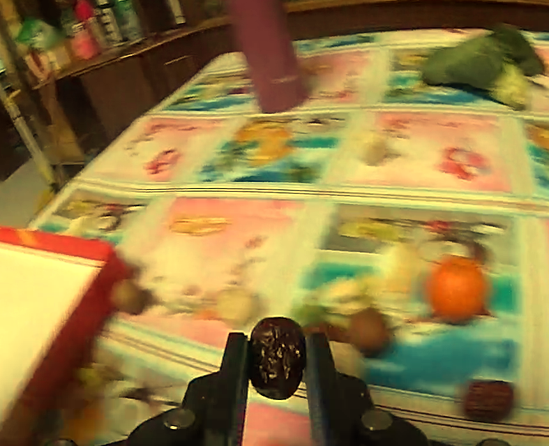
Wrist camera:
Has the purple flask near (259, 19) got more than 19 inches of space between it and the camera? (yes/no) No.
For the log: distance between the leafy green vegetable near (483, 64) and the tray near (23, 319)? Roughly 18.3 inches.
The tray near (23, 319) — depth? Depth: 9.8 inches.
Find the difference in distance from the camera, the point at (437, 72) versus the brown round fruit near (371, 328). 8.0 inches more distance.
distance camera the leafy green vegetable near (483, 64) Somewhere near 12.8 inches.
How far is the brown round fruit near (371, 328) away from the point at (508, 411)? That's roughly 3.0 inches.
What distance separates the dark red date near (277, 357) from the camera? That's 4.5 inches.
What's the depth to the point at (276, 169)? 13.0 inches.
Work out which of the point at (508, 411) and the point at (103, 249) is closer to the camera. The point at (508, 411) is closest.
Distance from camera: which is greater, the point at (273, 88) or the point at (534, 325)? The point at (273, 88), I'd say.
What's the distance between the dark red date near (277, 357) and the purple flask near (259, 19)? ~13.7 inches
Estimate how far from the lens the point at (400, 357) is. Maybe 6.8 inches.
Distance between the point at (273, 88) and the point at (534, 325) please Best guess: 13.4 inches.
